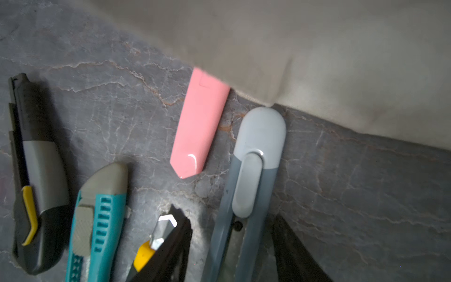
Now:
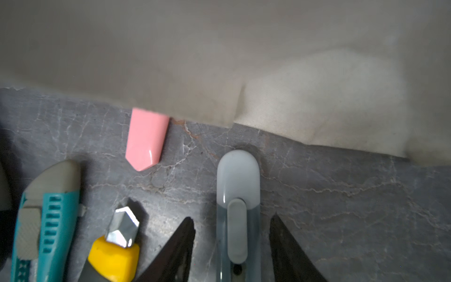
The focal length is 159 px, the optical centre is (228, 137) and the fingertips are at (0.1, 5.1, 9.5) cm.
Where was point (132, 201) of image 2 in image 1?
[174, 208]
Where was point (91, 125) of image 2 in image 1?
[138, 128]
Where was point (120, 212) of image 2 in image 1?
[164, 220]
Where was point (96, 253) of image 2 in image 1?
[141, 260]
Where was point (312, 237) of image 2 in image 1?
[384, 277]
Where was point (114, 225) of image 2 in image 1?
[159, 232]
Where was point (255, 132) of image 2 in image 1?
[312, 143]
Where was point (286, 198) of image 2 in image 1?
[351, 225]
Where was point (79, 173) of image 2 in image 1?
[126, 175]
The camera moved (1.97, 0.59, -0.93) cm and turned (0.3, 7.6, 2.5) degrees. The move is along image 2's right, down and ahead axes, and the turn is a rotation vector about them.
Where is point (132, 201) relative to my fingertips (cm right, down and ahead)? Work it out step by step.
In image 1: (174, 208)
Lens distortion: small
Without the rotation = (174, 208) rotated by (-0.3, -7.6, -2.5) degrees = (152, 216)
Disparity in x = 152 - 132 = 20 px
Pixels from centre = 152 - 228 = -76 px
Depth = (focal length * move right - pixels from centre * move ahead) / disparity = (159 * 1.97 - (-76) * (-0.93)) / 20 = (313.23 - 70.68) / 20 = 242.55 / 20 = 12.1 cm
Right of the camera ≈ -7.4 cm
Down from the camera ≈ 4.6 cm
Offset = (right, down, depth) - fingertips = (-7.4, 4.6, 12.1) - (0.1, 5.1, 9.5) = (-7.5, -0.5, 2.6) cm
Between the fingers? no
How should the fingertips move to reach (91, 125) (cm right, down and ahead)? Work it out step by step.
In image 1: (138, 128)
Lens distortion: small
Without the rotation = (138, 128) rotated by (-0.3, -7.6, -2.5) degrees = (107, 133)
Disparity in x = 107 - 91 = 16 px
Pixels from centre = 107 - 228 = -121 px
Depth = (focal length * move right - pixels from centre * move ahead) / disparity = (159 * 1.97 - (-121) * (-0.93)) / 16 = (313.23 - 112.53) / 16 = 200.7 / 16 = 12.5 cm
Right of the camera = (x - centre x) * depth / focal length = (91 - 228) * 12.5 / 159 = -10.8 cm
Down from the camera = (y - centre y) * depth / focal length = (125 - 137) * 12.5 / 159 = -0.9 cm
Offset = (right, down, depth) - fingertips = (-10.8, -0.9, 12.5) - (0.1, 5.1, 9.5) = (-10.9, -6.0, 3.0) cm
Between the fingers? no
